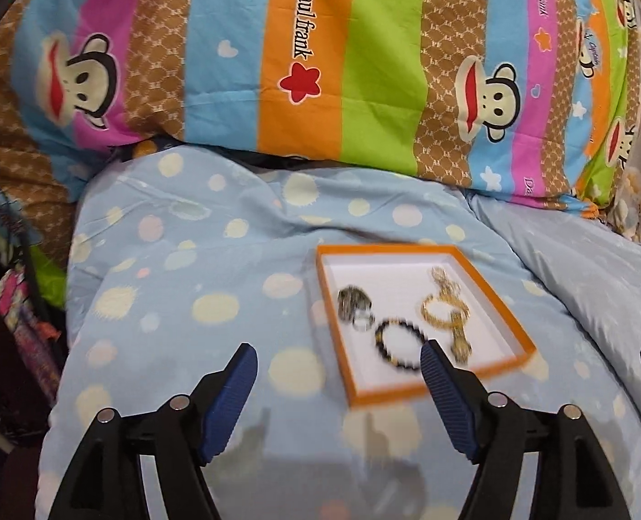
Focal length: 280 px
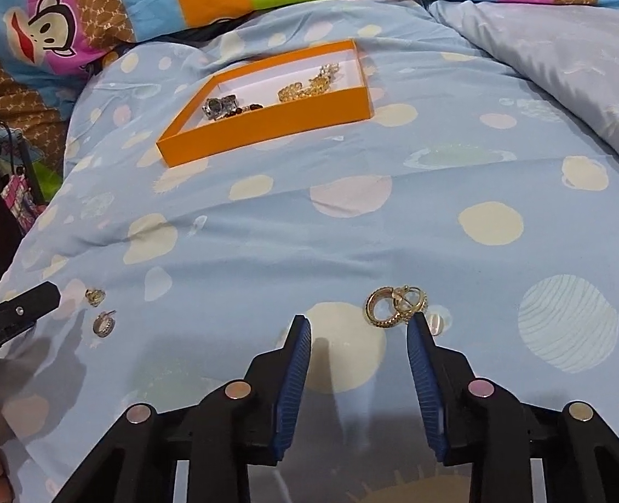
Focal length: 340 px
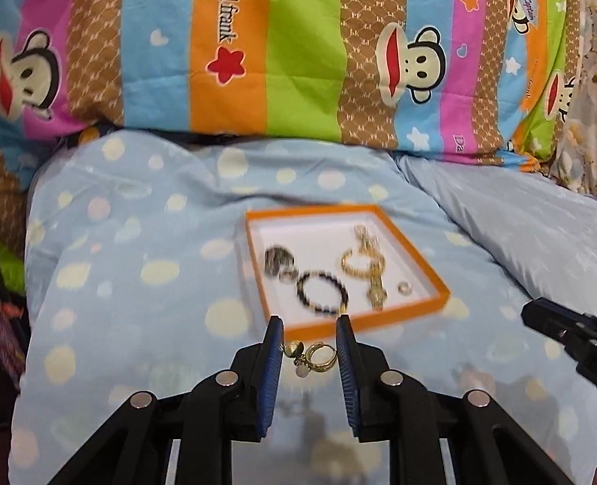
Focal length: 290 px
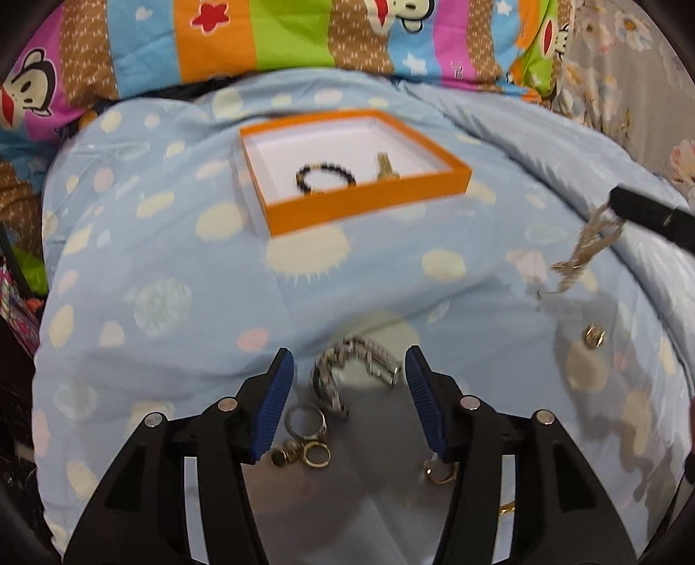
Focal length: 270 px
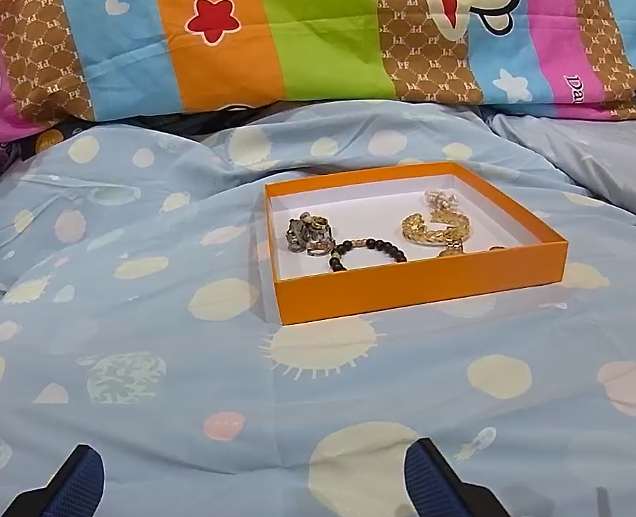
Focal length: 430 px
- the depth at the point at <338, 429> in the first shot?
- Approx. 7.4 in.
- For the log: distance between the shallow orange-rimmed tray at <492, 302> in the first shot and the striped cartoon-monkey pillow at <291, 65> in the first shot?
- Approx. 17.3 in.
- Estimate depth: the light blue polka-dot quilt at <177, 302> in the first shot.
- Approx. 11.2 in.
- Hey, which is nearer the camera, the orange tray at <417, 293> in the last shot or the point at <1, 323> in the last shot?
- The orange tray at <417, 293> in the last shot.
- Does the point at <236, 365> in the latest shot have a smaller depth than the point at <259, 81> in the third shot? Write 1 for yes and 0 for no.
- 1
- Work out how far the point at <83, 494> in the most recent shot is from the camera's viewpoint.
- Approx. 3.1 in.
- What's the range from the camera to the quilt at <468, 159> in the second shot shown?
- Approx. 7.8 in.
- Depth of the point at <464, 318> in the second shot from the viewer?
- Approx. 5.1 in.
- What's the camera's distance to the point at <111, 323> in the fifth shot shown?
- Approx. 11.1 in.
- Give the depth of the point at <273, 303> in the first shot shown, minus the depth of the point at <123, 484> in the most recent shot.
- 5.4 in.
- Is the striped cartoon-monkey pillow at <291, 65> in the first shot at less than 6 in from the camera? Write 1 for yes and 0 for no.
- 0
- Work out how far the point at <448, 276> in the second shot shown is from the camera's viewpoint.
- Approx. 5.7 in.
